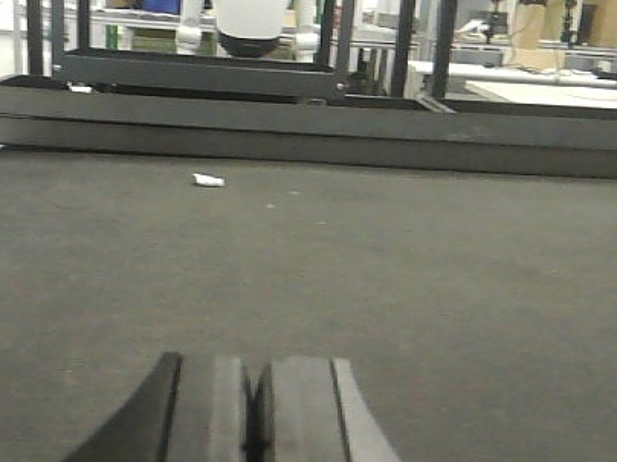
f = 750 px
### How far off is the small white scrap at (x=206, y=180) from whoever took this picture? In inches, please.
Approximately 34.2 in

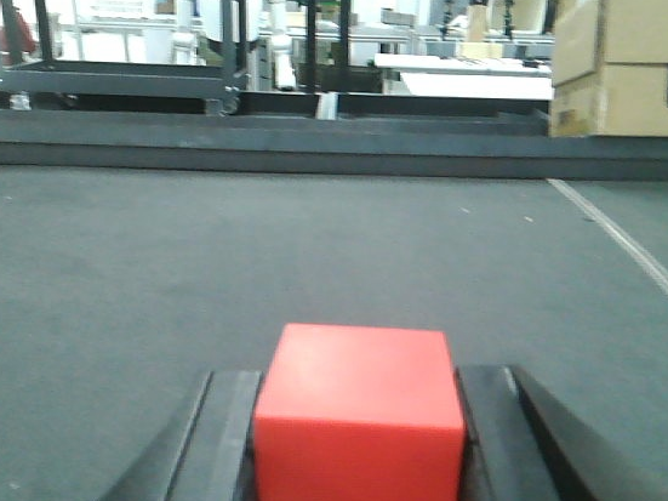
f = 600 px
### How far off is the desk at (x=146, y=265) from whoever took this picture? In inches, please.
Approximately 28.5 in

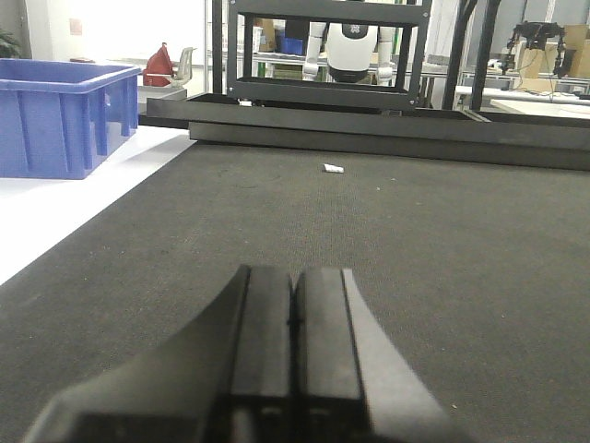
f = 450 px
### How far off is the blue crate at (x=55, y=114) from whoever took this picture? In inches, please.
Approximately 29.2 in

